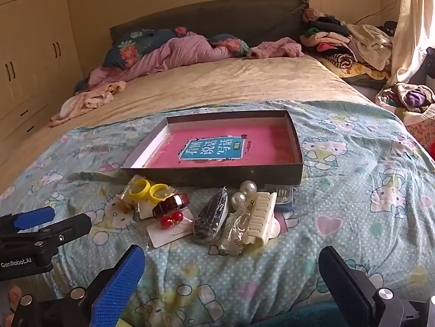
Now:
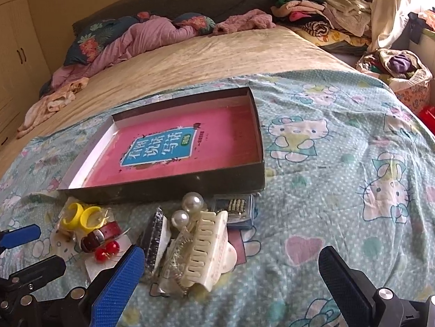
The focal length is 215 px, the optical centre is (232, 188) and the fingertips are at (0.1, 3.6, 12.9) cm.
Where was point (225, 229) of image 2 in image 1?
[274, 207]
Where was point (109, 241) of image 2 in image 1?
[175, 211]
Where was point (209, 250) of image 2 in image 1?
[265, 216]
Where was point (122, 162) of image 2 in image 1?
[180, 156]
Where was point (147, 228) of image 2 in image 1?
[212, 202]
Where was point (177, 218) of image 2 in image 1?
[236, 197]
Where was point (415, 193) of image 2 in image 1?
[412, 199]
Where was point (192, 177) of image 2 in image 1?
[247, 170]
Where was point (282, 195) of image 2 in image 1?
[313, 190]
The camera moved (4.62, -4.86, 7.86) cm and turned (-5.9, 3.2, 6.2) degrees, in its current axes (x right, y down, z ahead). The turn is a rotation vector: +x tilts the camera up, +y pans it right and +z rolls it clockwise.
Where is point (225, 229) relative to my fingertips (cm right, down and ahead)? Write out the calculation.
In image 1: (274, 207)
Lens distortion: small
Corrected for the turn = (274, 207) rotated by (5.9, -3.2, -6.2) degrees = (262, 181)
Parallax in y = 181 - 229 = -48 px
Pixels from centre = 181 - 188 = -7 px
Depth = (focal length × move down - pixels from centre × move ahead) / parallax = (215 × (-4.86) - (-7) × 7.86) / (-48) = (-1044.9 - (-55.02)) / (-48) = -989.88 / (-48) = 20.6 cm
Right of the camera = (x - centre x) × depth / focal length = (225 - 232) × 20.6 / 215 = -0.7 cm
Down from the camera = (y - centre y) × depth / focal length = (229 - 188) × 20.6 / 215 = 3.9 cm
From the fingertips = (right, down, depth) - fingertips = (-0.7, 3.9, 20.6) - (0.1, 3.6, 12.9) = (-0.8, 0.3, 7.7) cm
Between the fingers? no
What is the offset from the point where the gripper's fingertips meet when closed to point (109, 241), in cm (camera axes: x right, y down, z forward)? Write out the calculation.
In image 1: (175, 211)
Lens distortion: too large to triangulate
Depth ≈ 21.0 cm
Right of the camera ≈ -14.0 cm
Down from the camera ≈ 6.0 cm
From the fingertips = (right, down, depth) - fingertips = (-14.0, 6.0, 21.0) - (0.1, 3.6, 12.9) = (-14.1, 2.4, 8.1) cm
Between the fingers? no
